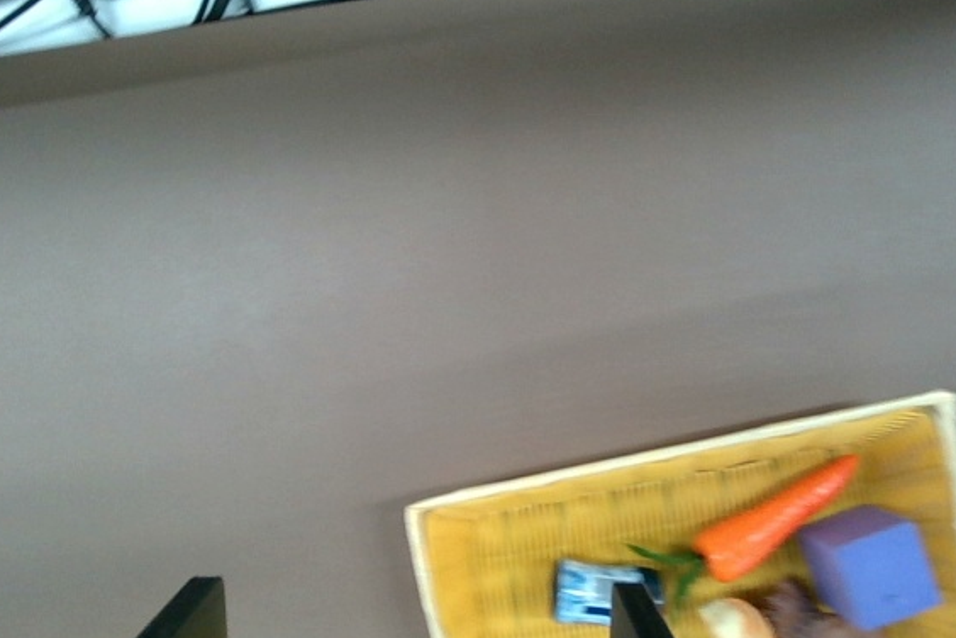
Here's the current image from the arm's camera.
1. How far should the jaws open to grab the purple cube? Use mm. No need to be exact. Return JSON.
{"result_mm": 78}
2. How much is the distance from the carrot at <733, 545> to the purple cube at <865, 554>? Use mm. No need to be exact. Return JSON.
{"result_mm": 86}
